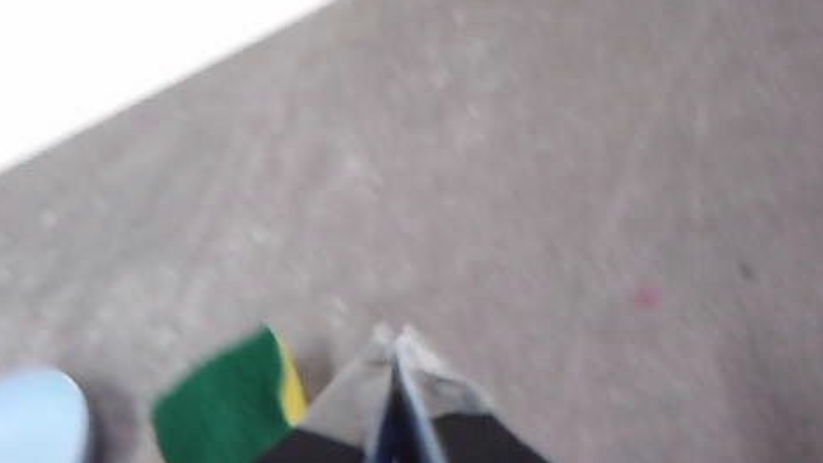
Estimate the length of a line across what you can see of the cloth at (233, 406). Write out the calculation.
Physical size ≈ 6.8 cm
Opposite edges: (164, 461), (292, 360)
Size in pixels = sqrt((292 - 164)^2 + (461 - 360)^2) = 163 px
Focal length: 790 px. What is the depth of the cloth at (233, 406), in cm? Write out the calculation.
Depth = focal length * physical size / size in pixels = 790 * 6.8 / 163 = 33.0 cm
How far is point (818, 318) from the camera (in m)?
0.264
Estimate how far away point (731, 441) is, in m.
0.248
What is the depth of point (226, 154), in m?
0.632
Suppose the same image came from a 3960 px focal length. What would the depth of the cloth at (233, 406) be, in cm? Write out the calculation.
Depth = focal length * physical size / size in pixels = 3960 * 6.8 / 163 = 165.2 cm
